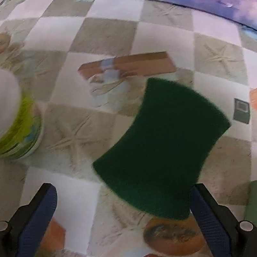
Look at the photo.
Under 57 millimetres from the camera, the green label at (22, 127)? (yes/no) no
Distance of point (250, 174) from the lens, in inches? 6.1 inches
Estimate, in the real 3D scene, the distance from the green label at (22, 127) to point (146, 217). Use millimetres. 115 millimetres
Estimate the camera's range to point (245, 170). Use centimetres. 15.7 centimetres
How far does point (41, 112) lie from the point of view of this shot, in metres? 0.172 metres
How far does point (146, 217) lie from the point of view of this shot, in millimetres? 144 millimetres
